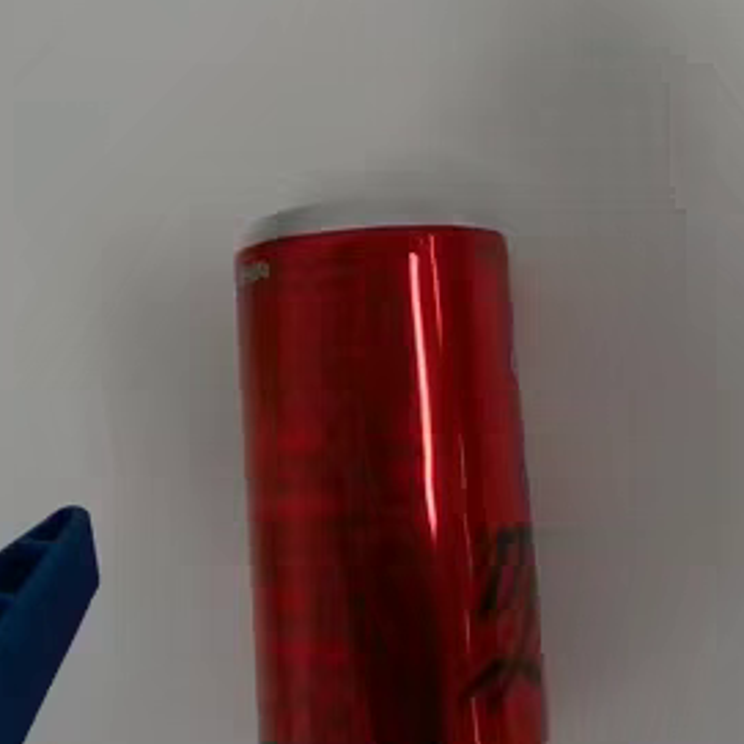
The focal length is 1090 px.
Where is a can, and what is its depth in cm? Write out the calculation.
Pixel: (391, 520)
Edges: (250, 538), (532, 516)
Span in the image = √((532 − 250)² + (538 − 516)²) = 283 px
True span ≈ 5.0 cm
Distance = focal length × true span ÷ span in the image = 1090 × 5.0 ÷ 283 = 19.3 cm
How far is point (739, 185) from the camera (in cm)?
22.6
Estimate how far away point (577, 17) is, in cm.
23.8
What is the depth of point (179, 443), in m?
0.24
